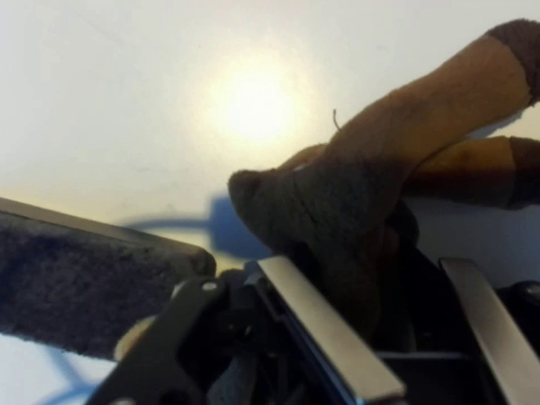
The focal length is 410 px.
Question: the depth at the plush toy seen at (349,185)?
Answer: approximately 113 mm

Question: Work out how far the point at (235,158) is from the camera's viewpoint.
Answer: approximately 179 mm

Question: The point at (160,81) vs the point at (280,315): is the first one farther from the camera? Return a boolean.
Answer: true

Question: How far back from the lens is the point at (453,30)?
Answer: approximately 161 mm

Question: Tell me the distance between the point at (280,315) and the plush toy seen at (349,185).
Answer: approximately 39 mm

Question: Quick one: depth of the point at (355,82)?
Answer: approximately 169 mm

Question: i need the depth for the point at (135,205)
Answer: approximately 188 mm

